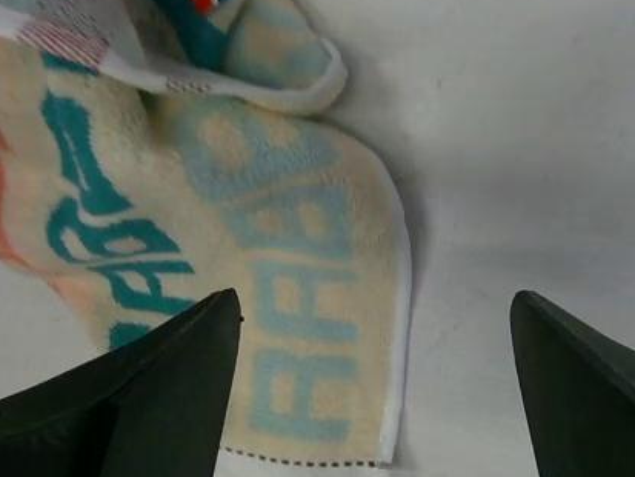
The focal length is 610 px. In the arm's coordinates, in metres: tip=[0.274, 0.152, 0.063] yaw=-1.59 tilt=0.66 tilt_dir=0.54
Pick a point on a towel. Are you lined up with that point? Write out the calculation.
Towel: pixel (149, 170)
Spot straight below the gripper: (437, 240)
Offset right in the picture ~ -0.091 m
Offset up in the picture ~ 0.020 m
Picture right, in the arm's axes = (cos(yaw), sin(yaw)) = (cos(-1.59), sin(-1.59)) = (-0.019, -1.000)
Picture up, in the arm's axes = (-sin(yaw), cos(yaw)) = (1.000, -0.019)
Move = offset right * picture right + offset up * picture up = -0.091 * (-0.019, -1.000) + 0.020 * (1.000, -0.019) = (0.022, 0.091) m
Goal = tip + move = (0.274, 0.152) + (0.022, 0.091) = (0.296, 0.243) m
Distance to move = sqrt(0.022**2 + 0.091**2) = 0.094 m
Lined up (within 0.02 m)? 0.094 >= 0.02, so no
